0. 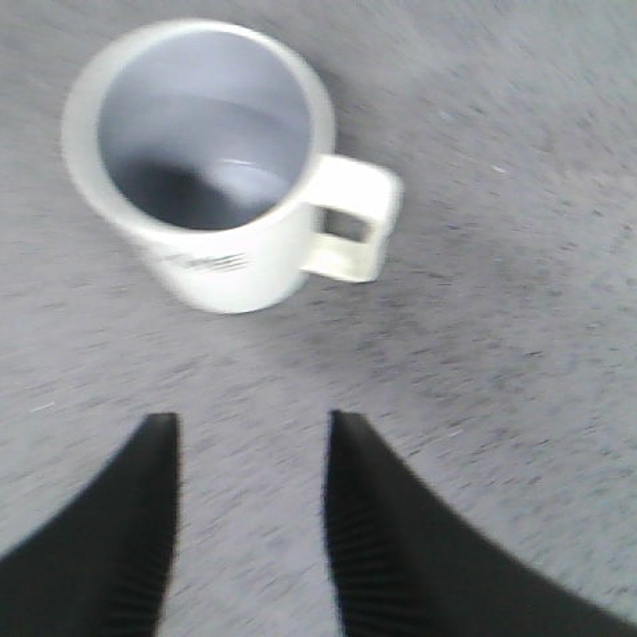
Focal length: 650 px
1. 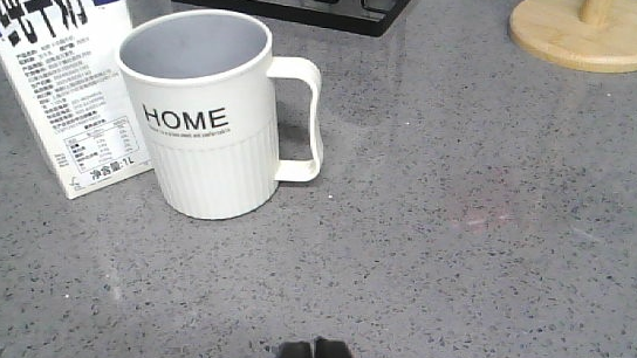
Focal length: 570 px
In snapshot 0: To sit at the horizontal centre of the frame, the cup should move right.
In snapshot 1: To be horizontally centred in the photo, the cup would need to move right.
